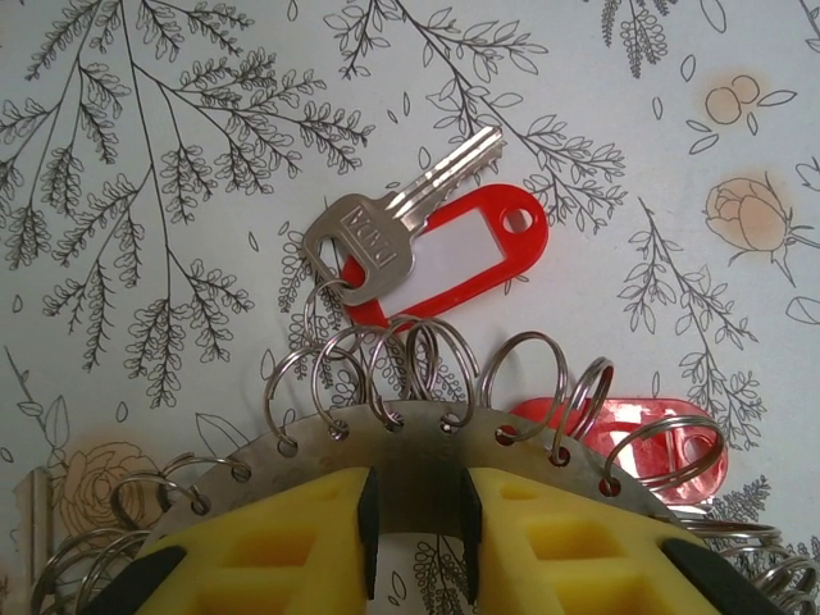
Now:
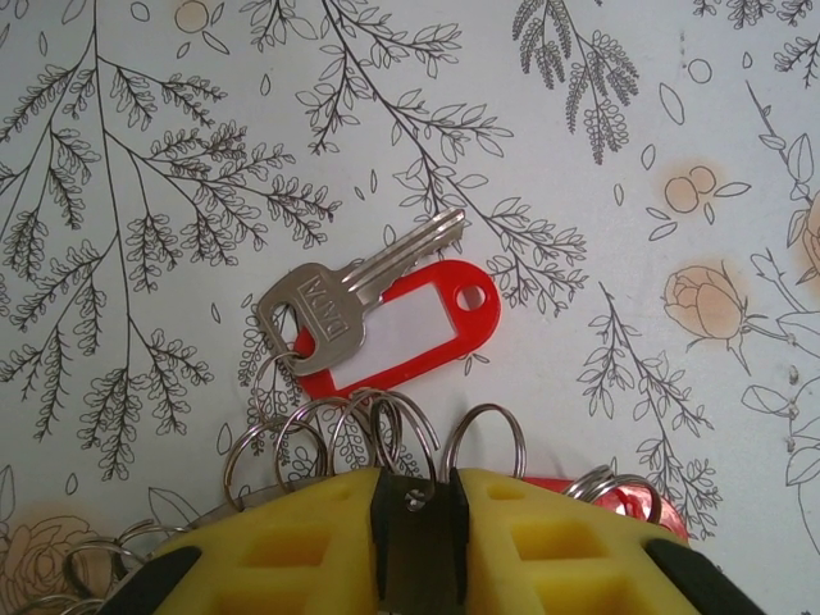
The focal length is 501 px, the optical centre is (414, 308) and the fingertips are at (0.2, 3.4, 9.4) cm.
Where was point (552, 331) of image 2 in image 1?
[592, 248]
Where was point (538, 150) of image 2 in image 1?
[574, 66]
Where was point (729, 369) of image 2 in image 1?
[773, 281]
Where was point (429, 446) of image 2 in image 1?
[469, 371]
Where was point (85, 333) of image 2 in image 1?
[125, 266]
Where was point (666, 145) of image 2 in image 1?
[707, 55]
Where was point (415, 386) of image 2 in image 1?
[461, 310]
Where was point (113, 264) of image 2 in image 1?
[149, 197]
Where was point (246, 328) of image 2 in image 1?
[284, 255]
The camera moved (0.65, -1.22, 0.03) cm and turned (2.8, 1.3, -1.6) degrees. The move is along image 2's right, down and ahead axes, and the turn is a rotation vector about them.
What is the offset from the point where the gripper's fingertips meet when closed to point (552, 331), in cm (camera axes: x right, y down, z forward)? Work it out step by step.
Same point in image 1: (592, 248)
Lens distortion: small
Without the rotation = (592, 248) rotated by (-2.8, -1.3, 1.6) degrees = (580, 278)
Disparity in y = 278 - 331 = -53 px
Pixels from centre = 278 - 308 = -30 px
Depth = (focal length * move down - pixels from centre * move ahead) / disparity = (501 * (-1.22) - (-30) * 0.03) / (-53) = (-611.22 - (-0.9)) / (-53) = -610.32 / (-53) = 11.5 cm
Right of the camera = (x - centre x) * depth / focal length = (552 - 414) * 11.5 / 501 = 3.2 cm
Down from the camera = (y - centre y) * depth / focal length = (331 - 308) * 11.5 / 501 = 0.5 cm
From the fingertips = (right, down, depth) - fingertips = (3.2, 0.5, 11.5) - (0.2, 3.4, 9.4) = (3.0, -2.9, 2.1) cm
Between the fingers? no
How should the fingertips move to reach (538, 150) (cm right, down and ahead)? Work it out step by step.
Same point in image 1: (574, 66)
Lens distortion: small
Without the rotation = (574, 66) rotated by (-2.8, -1.3, 1.6) degrees = (564, 101)
Disparity in y = 101 - 150 = -49 px
Pixels from centre = 101 - 308 = -207 px
Depth = (focal length * move down - pixels from centre * move ahead) / disparity = (501 * (-1.22) - (-207) * 0.03) / (-49) = (-611.22 - (-6.21)) / (-49) = -605.01 / (-49) = 12.3 cm
Right of the camera = (x - centre x) * depth / focal length = (538 - 414) * 12.3 / 501 = 3.0 cm
Down from the camera = (y - centre y) * depth / focal length = (150 - 308) * 12.3 / 501 = -3.9 cm
From the fingertips = (right, down, depth) - fingertips = (3.0, -3.9, 12.3) - (0.2, 3.4, 9.4) = (2.8, -7.3, 2.9) cm
Between the fingers? no
